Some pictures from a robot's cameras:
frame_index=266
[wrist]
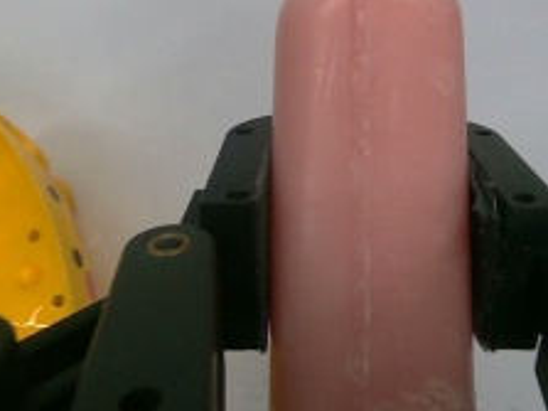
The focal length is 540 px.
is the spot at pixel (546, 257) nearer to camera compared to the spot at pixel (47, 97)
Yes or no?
Yes

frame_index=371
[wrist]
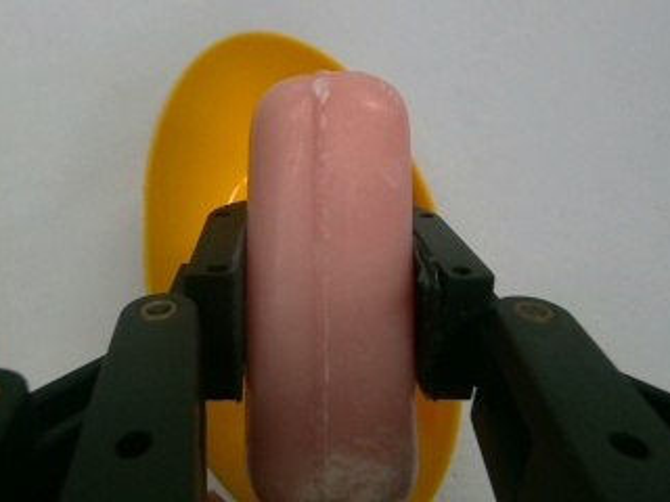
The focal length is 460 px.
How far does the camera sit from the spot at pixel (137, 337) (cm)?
It's 6.4 cm away.

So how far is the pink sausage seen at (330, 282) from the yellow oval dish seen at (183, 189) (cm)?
The distance is about 6.9 cm.

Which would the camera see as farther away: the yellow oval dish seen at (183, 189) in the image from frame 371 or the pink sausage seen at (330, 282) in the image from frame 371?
The yellow oval dish, I'd say.

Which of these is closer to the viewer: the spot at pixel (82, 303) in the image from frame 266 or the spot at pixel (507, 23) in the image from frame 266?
It's the spot at pixel (82, 303) in the image from frame 266.

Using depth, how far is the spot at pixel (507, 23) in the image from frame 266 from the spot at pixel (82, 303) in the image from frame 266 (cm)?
Straight line: 19.4 cm.

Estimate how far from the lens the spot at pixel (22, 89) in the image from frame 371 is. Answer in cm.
Somewhere near 16.4 cm.

